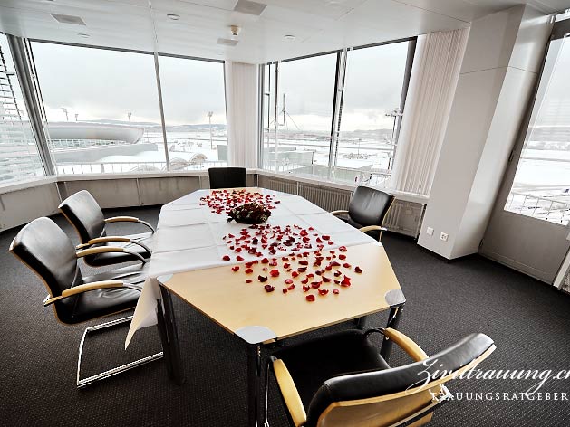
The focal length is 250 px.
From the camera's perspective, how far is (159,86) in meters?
4.30

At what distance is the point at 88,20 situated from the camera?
9.29ft

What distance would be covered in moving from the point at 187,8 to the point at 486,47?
10.0ft

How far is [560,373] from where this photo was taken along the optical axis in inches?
65.8

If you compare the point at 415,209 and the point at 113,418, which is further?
the point at 415,209

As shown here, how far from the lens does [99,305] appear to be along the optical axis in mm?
1497

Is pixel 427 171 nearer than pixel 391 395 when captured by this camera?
No

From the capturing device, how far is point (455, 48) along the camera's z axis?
2.87 m

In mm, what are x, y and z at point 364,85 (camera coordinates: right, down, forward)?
(1236, -1984, 3798)

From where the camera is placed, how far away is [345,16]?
8.53 feet

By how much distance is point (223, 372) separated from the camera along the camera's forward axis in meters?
1.61

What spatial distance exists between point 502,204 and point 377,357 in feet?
9.40

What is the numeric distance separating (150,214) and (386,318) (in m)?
4.02

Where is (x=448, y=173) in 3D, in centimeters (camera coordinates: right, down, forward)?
(193, -48, 290)

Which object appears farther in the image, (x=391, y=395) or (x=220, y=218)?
(x=220, y=218)

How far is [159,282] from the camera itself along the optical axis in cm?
129

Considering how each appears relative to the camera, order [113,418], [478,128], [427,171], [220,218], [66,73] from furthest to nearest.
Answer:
[66,73], [427,171], [478,128], [220,218], [113,418]

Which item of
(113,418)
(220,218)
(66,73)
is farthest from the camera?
(66,73)

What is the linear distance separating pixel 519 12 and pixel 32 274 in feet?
17.9

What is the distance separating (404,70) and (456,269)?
2.76 m

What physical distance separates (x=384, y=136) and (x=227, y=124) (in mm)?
3008

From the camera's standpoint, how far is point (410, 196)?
3.41 metres

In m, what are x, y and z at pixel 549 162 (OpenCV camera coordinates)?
(2.78, -0.54, 2.56)
